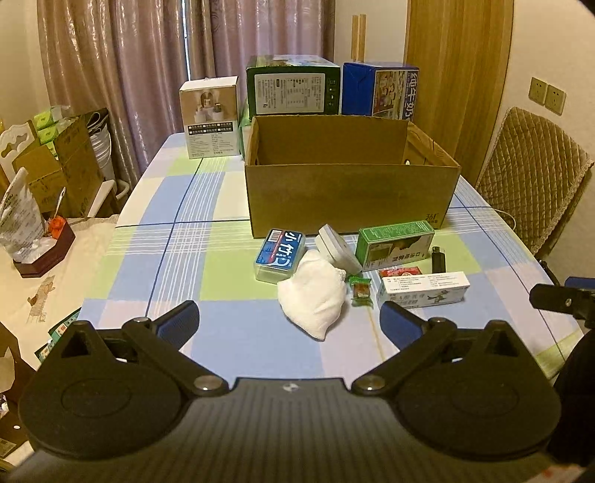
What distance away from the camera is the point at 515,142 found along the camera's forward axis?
0.726 m

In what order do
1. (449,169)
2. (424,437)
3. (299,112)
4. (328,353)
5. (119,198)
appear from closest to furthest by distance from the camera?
1. (424,437)
2. (328,353)
3. (449,169)
4. (299,112)
5. (119,198)

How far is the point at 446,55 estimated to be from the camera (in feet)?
2.229

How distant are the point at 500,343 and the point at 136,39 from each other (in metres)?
1.788

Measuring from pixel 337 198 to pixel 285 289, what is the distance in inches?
6.08

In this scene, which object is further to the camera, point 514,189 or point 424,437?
point 514,189

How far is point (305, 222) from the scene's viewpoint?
16.76 inches

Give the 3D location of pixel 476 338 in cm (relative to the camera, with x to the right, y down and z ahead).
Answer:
(6.4, 3.5, 7.5)

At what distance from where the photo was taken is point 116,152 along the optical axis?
1.457 meters

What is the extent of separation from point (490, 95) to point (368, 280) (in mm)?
1024

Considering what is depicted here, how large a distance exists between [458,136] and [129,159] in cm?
181.2

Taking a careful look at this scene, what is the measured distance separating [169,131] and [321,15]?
1.134 m

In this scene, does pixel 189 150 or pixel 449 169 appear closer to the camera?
pixel 449 169

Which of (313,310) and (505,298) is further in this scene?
(505,298)

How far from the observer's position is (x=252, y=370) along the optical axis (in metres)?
0.277

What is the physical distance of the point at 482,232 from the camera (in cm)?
45.4

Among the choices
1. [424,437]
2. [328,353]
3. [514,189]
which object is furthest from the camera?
[514,189]

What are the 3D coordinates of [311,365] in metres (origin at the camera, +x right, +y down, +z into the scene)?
(0.023, 0.143, 0.283)

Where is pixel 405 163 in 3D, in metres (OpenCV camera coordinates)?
(0.262, -0.165, 0.579)

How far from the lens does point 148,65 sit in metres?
1.222

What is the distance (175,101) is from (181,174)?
1108 millimetres

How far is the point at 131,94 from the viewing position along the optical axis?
1291 millimetres

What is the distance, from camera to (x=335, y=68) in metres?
0.513
